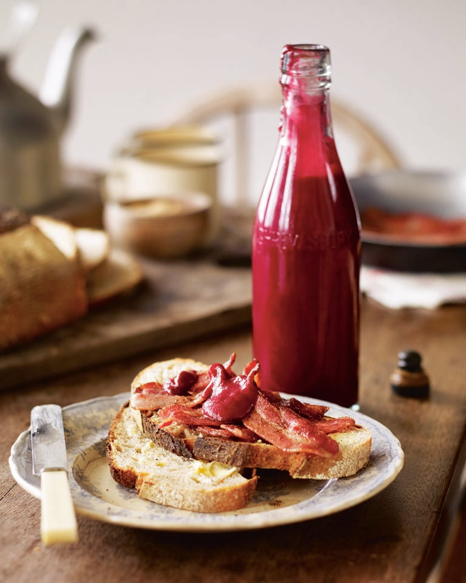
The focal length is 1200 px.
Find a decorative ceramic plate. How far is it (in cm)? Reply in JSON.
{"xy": [148, 514], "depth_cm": 66.2}
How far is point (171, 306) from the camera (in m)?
1.093
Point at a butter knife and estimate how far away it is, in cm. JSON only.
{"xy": [53, 475], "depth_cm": 66.8}
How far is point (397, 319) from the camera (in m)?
1.088
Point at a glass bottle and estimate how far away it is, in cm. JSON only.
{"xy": [306, 246], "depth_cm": 80.5}
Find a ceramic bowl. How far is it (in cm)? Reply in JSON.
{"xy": [160, 224], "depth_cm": 122.5}
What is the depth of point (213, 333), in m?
1.060
